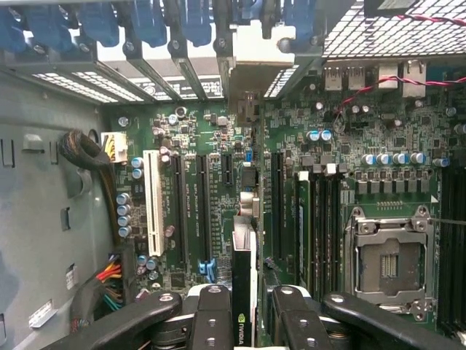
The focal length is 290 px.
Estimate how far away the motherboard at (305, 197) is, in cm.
24.6
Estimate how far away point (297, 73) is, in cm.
15.8
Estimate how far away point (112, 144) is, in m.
0.216
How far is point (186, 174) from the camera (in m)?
0.241
